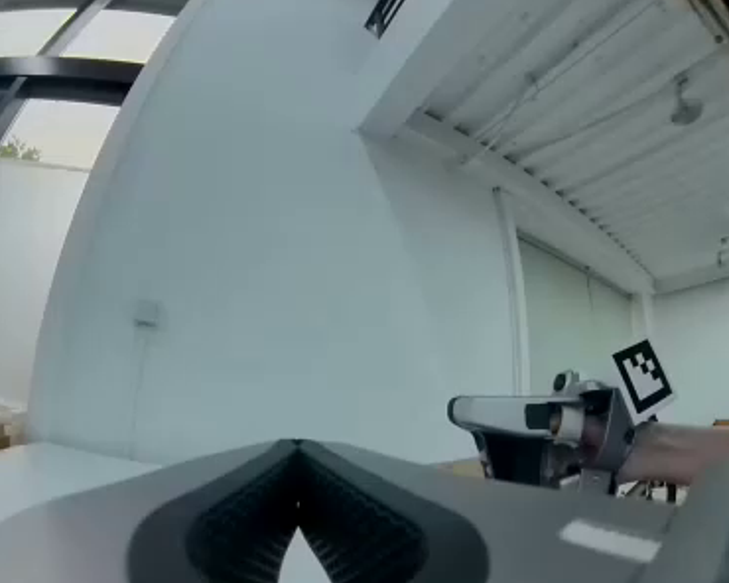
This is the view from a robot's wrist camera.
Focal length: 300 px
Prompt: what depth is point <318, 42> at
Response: approx. 169.3 cm

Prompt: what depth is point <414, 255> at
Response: approx. 154.3 cm

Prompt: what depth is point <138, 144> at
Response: approx. 96.0 cm

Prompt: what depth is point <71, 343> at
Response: approx. 69.1 cm

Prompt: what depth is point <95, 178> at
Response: approx. 82.6 cm

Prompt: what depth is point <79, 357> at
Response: approx. 69.7 cm

